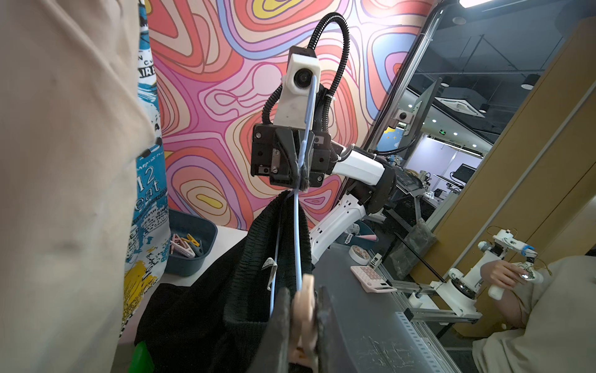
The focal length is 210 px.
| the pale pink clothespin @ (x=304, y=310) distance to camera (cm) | 8.0 |
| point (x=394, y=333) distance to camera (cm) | 63.0 |
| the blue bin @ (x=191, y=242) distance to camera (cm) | 58.9 |
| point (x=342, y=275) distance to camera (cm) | 76.9 |
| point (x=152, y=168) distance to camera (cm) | 22.8 |
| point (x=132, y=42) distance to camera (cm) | 9.8 |
